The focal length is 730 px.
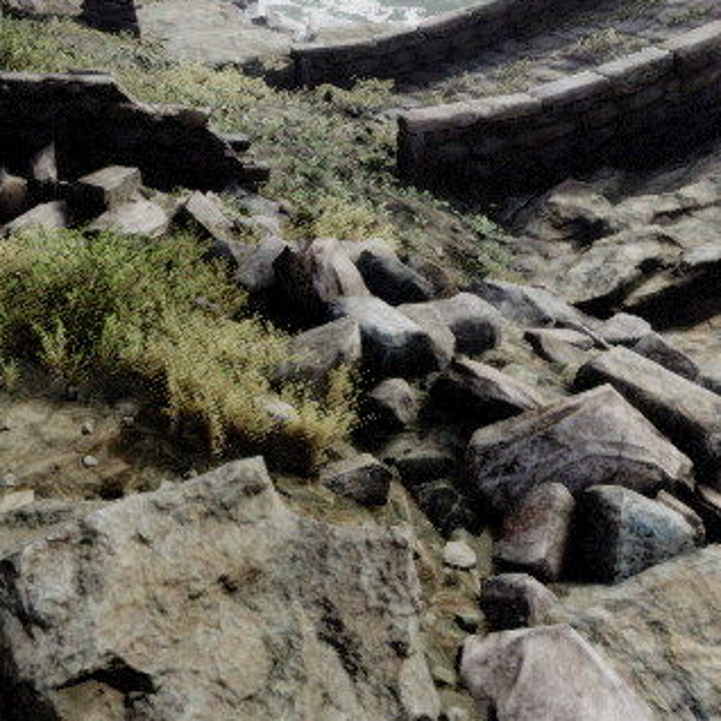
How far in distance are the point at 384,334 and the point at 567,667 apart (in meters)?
1.61

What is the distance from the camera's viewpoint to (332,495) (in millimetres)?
3082

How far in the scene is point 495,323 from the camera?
4200mm

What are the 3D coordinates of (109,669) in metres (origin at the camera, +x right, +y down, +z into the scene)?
(-0.60, 0.72, 1.78)

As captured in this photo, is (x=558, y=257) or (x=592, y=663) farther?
(x=558, y=257)

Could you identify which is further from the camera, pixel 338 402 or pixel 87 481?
pixel 338 402

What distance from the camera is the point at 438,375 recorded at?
3.87 metres

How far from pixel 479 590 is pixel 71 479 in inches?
62.7

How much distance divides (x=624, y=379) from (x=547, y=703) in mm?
1831

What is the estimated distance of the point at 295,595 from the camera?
2142 mm

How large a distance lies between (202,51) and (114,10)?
57.8 inches

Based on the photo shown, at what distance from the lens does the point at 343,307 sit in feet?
12.4

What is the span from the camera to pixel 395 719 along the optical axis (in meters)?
1.92

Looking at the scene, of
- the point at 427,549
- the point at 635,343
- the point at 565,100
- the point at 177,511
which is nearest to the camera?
the point at 177,511

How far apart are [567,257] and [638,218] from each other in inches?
28.3

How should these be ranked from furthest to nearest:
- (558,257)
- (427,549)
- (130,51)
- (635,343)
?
(130,51)
(558,257)
(635,343)
(427,549)

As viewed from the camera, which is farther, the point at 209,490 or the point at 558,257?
the point at 558,257

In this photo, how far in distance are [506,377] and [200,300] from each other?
5.35 ft

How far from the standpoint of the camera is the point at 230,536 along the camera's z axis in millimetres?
2144

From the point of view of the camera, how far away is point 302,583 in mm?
2169

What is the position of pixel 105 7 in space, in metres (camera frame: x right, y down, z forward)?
(-3.56, -4.94, 9.15)

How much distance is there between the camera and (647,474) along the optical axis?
11.0 ft

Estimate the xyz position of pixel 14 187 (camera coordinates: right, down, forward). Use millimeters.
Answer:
(-2179, -1085, 4198)
